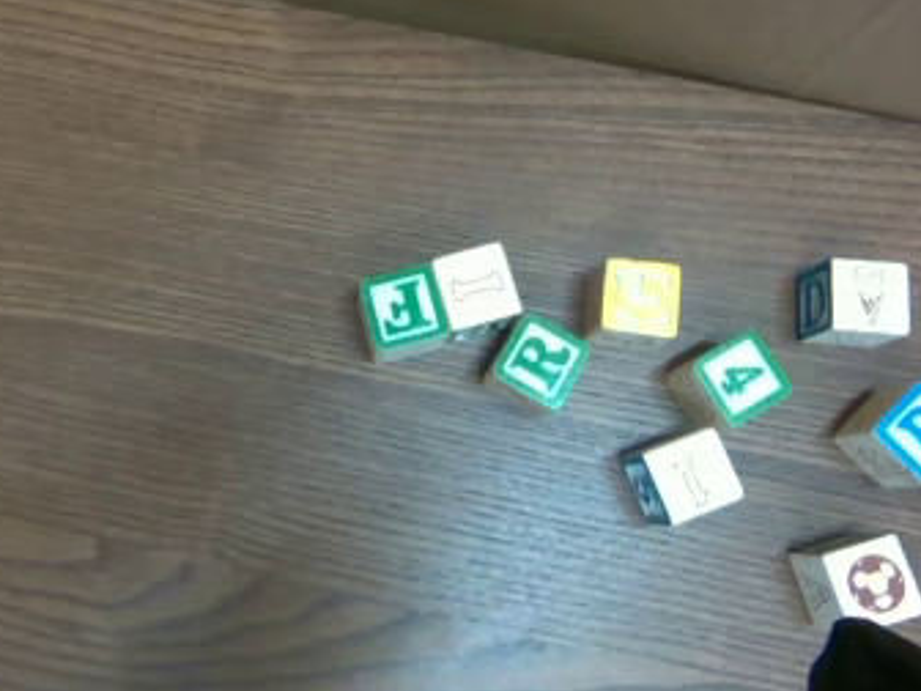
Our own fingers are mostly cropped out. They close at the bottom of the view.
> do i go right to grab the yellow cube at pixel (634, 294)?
Yes
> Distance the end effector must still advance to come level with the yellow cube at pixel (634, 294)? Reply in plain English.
The forward offset of the yellow cube at pixel (634, 294) from the gripper's fingertips along the gripper's pointing direction is 0.26 m.
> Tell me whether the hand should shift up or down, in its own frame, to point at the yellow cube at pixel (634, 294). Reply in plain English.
To aim directly at the yellow cube at pixel (634, 294), the end effector must shift, in its own frame, down.
